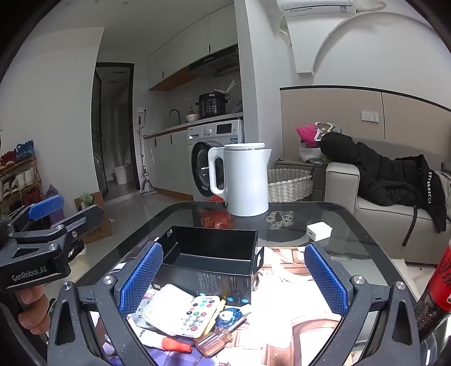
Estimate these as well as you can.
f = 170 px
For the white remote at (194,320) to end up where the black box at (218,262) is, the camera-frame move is 2.0 centimetres to the right, 2.6 centimetres up and 15.3 centimetres forward.
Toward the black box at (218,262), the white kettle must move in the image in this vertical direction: down.
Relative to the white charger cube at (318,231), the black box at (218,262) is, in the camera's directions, 23.5 centimetres to the left, 4.6 centimetres down and 4.9 centimetres back.
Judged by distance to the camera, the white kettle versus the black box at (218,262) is farther.
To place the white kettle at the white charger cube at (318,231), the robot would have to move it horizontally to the right in the image.
